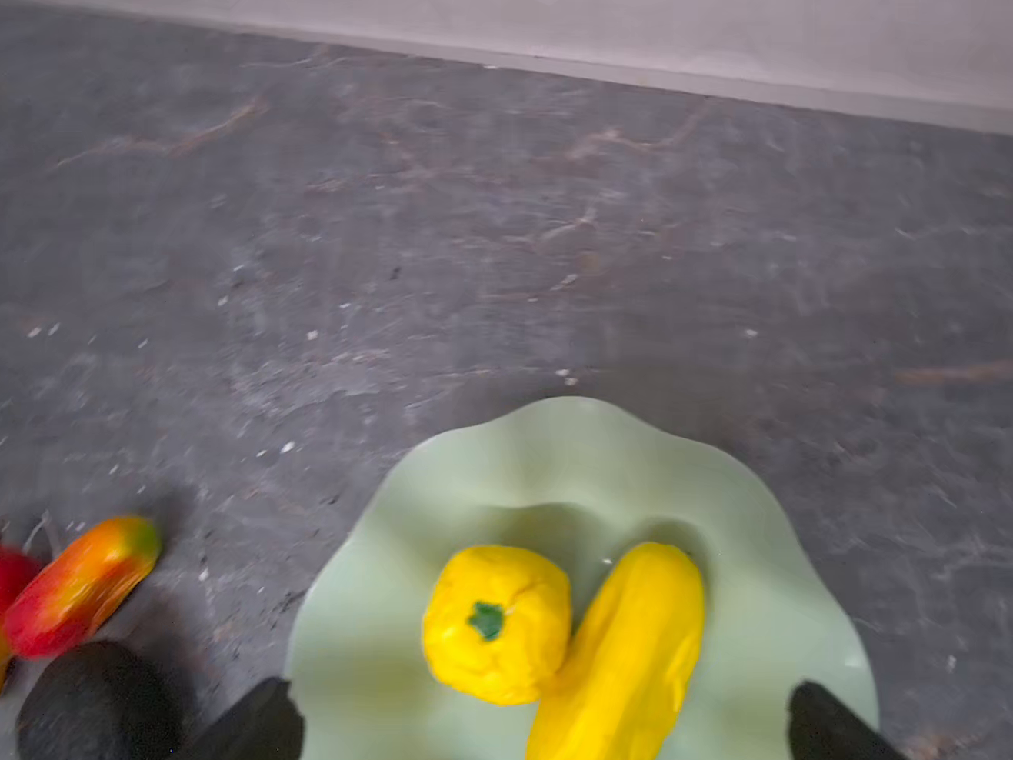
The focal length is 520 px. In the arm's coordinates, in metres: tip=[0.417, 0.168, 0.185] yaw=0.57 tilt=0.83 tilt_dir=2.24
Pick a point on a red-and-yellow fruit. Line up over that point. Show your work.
Red-and-yellow fruit: pixel (79, 589)
Where the gripper would land: (578, 653)
Offset right in the image ≈ -0.250 m
Offset up in the image ≈ 0.026 m
Image right, in the arm's axes = (cos(yaw), sin(yaw)) = (cos(0.57), sin(0.57)) = (0.842, 0.540)
Image up, in the arm's axes = (-sin(yaw), cos(yaw)) = (-0.540, 0.842)
Move = offset right * image right + offset up * image up = -0.250 * (0.842, 0.540) + 0.026 * (-0.540, 0.842) = (-0.225, -0.113) m
Goal = tip + move = (0.417, 0.168) + (-0.225, -0.113) = (0.192, 0.055) m
Length of the move = sqrt((-0.225)^2 + (-0.113)^2) = 0.252 m
Lined up before the move (within 0.02 m)? 0.252 >= 0.02, so no
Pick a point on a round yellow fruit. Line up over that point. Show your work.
Round yellow fruit: pixel (494, 628)
Where the gripper would land: (578, 653)
Offset right in the image ≈ -0.032 m
Offset up in the image ≈ 0.010 m
Image right, in the arm's axes = (cos(yaw), sin(yaw)) = (cos(0.57), sin(0.57)) = (0.842, 0.540)
Image up, in the arm's axes = (-sin(yaw), cos(yaw)) = (-0.540, 0.842)
Move = offset right * image right + offset up * image up = -0.032 * (0.842, 0.540) + 0.010 * (-0.540, 0.842) = (-0.032, -0.009) m
Goal = tip + move = (0.417, 0.168) + (-0.032, -0.009) = (0.385, 0.159) m
Length of the move = sqrt((-0.032)^2 + (-0.009)^2) = 0.033 m
Lined up before the move (within 0.02 m)? 0.033 >= 0.02, so no
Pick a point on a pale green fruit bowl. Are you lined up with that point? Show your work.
Pale green fruit bowl: pixel (567, 480)
Where the gripper would land: (578, 653)
Offset right in the image ≈ -0.004 m
Offset up in the image ≈ 0.069 m
Image right, in the arm's axes = (cos(yaw), sin(yaw)) = (cos(0.57), sin(0.57)) = (0.842, 0.540)
Image up, in the arm's axes = (-sin(yaw), cos(yaw)) = (-0.540, 0.842)
Move = offset right * image right + offset up * image up = -0.004 * (0.842, 0.540) + 0.069 * (-0.540, 0.842) = (-0.041, 0.056) m
Goal = tip + move = (0.417, 0.168) + (-0.041, 0.056) = (0.376, 0.224) m
Length of the move = sqrt((-0.041)^2 + 0.056^2) = 0.069 m
Lined up (within 0.02 m)? 0.069 >= 0.02, so no
